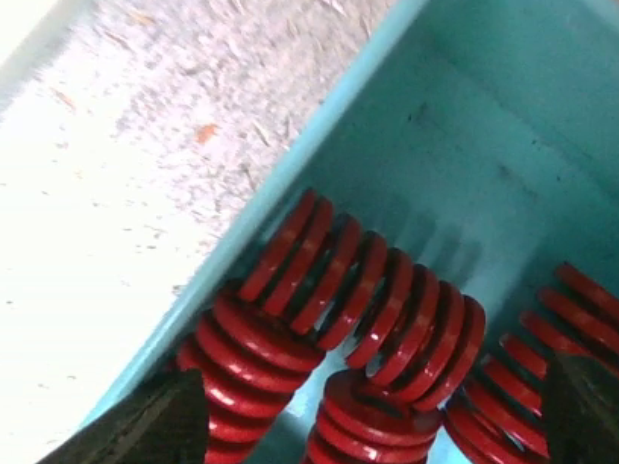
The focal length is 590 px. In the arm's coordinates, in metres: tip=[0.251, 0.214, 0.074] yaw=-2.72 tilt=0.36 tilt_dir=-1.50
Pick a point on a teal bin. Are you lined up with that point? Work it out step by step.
Teal bin: at (512, 129)
Going straight down, the gripper lands at: (347, 325)
Gap right in the picture ≈ 0.046 m
Gap up in the picture ≈ 0.040 m
Picture right, in the arm's axes = (cos(yaw), sin(yaw)) = (cos(-2.72), sin(-2.72)) = (-0.912, -0.409)
Picture up, in the arm's axes = (-sin(yaw), cos(yaw)) = (0.409, -0.912)
Move = gap right * picture right + gap up * picture up = 0.046 * (-0.912, -0.409) + 0.040 * (0.409, -0.912) = (-0.026, -0.055) m
Goal = tip + move = (0.251, 0.214) + (-0.026, -0.055) = (0.225, 0.159) m
Length of the move = sqrt((-0.026)^2 + (-0.055)^2) = 0.061 m
Lined up (within 0.02 m)? 0.061 >= 0.02, so no
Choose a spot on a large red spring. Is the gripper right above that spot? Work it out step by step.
Large red spring: at (367, 446)
Going straight down, the gripper lands at: (347, 325)
Gap right in the picture ≈ 0.004 m
Gap up in the picture ≈ -0.028 m
Picture right, in the arm's axes = (cos(yaw), sin(yaw)) = (cos(-2.72), sin(-2.72)) = (-0.912, -0.409)
Picture up, in the arm's axes = (-sin(yaw), cos(yaw)) = (0.409, -0.912)
Move = gap right * picture right + gap up * picture up = 0.004 * (-0.912, -0.409) + (-0.028) * (0.409, -0.912) = (-0.015, 0.024) m
Goal = tip + move = (0.251, 0.214) + (-0.015, 0.024) = (0.236, 0.238) m
Length of the move = sqrt((-0.015)^2 + 0.024^2) = 0.028 m
Lined up (within 0.02 m)? 0.028 >= 0.02, so no
